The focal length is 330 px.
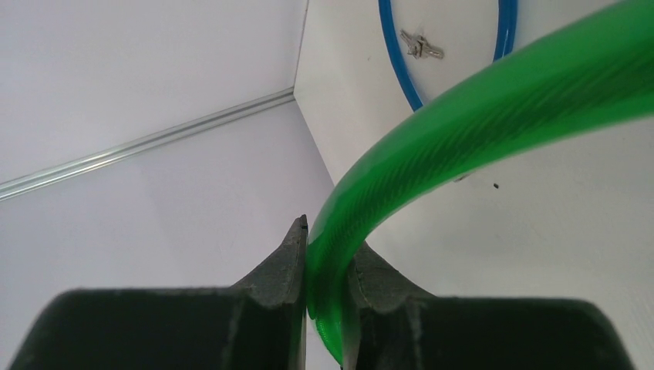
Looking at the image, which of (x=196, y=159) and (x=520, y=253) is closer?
(x=520, y=253)

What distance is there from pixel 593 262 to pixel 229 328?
12.04 inches

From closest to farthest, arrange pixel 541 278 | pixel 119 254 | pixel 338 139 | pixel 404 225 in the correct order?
pixel 541 278 → pixel 404 225 → pixel 338 139 → pixel 119 254

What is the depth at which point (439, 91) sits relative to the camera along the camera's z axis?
13.28 inches

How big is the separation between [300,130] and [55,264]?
0.68m

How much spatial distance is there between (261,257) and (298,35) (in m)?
0.54

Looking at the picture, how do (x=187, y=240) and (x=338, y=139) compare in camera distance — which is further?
(x=187, y=240)

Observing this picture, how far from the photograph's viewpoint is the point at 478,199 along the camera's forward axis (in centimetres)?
34.8

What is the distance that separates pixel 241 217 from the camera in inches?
34.27

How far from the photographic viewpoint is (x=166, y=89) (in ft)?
2.20

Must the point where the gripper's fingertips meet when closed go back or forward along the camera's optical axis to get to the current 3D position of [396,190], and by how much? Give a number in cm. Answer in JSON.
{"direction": "back", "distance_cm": 7.2}

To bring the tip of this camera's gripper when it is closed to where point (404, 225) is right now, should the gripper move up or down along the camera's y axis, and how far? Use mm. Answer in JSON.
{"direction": "down", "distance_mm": 50}

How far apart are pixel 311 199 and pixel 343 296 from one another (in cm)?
82.0

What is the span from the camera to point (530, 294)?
0.33 meters

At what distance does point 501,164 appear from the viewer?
0.982 feet

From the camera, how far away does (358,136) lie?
0.59 m

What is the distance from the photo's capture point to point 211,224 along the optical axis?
2.797 ft

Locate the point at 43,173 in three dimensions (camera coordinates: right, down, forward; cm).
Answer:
(-67.5, -2.9, 77.5)

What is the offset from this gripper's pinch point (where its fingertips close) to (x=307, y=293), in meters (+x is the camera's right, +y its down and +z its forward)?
(-0.005, 0.015, -0.052)

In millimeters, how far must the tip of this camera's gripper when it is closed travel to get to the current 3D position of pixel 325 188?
779

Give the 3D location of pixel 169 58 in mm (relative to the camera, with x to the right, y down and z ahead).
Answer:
(-285, -224, 586)

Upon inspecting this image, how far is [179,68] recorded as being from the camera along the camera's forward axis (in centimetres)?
62.6

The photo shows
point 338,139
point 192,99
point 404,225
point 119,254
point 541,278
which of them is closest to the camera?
point 541,278

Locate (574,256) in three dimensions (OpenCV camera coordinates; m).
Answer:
(0.196, 0.057, 0.264)

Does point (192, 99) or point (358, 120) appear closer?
point (358, 120)

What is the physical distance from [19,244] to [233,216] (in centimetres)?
48.2

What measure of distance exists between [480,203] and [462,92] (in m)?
0.31
